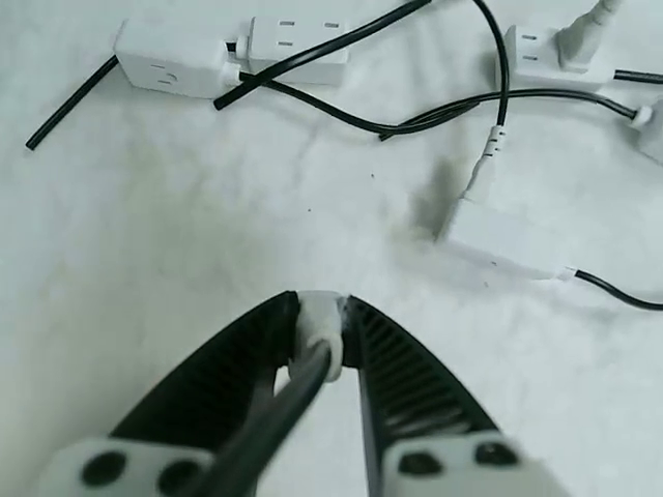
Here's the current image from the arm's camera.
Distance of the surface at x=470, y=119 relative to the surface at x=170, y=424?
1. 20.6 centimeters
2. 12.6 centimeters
1
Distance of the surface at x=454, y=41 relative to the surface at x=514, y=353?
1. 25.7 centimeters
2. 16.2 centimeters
2
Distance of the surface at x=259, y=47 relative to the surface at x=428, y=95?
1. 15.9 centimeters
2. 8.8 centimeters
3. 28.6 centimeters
2
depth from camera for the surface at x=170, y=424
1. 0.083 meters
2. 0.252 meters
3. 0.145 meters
1
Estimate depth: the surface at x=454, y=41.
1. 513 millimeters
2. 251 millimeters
2
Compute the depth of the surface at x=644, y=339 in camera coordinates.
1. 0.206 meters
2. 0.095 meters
1
